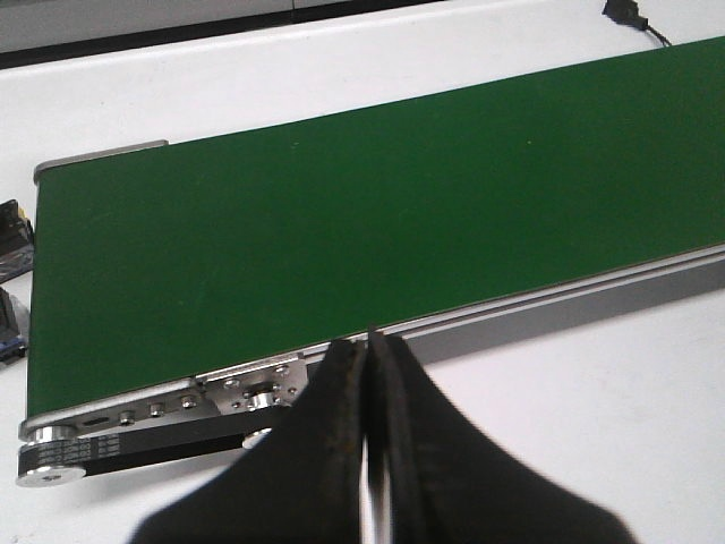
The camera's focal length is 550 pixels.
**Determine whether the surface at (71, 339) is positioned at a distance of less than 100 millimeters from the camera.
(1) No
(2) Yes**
1

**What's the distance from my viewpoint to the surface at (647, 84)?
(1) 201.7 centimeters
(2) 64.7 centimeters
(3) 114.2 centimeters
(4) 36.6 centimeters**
4

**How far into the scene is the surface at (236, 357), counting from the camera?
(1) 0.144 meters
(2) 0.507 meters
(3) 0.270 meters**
3

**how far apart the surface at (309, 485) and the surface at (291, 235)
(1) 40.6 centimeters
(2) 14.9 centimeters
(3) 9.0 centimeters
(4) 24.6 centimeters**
4

